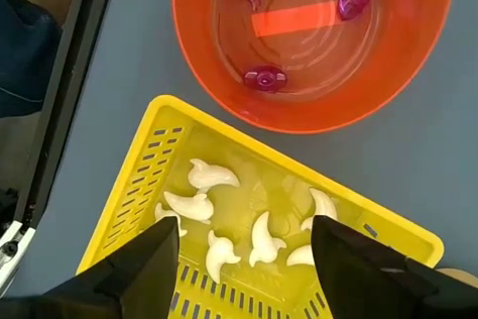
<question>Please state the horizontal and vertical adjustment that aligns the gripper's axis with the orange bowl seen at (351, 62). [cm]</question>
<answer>right 6, up 5</answer>
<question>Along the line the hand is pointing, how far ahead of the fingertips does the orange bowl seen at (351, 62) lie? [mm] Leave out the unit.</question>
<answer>97</answer>
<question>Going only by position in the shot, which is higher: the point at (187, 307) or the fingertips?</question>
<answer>the fingertips</answer>
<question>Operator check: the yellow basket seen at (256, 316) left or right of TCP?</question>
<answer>right</answer>
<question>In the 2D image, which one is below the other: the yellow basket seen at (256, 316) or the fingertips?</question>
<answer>the yellow basket seen at (256, 316)</answer>
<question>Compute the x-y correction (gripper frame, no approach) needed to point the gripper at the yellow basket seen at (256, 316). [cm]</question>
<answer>right 1, down 10</answer>
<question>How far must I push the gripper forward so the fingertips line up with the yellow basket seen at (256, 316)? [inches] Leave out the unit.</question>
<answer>3</answer>
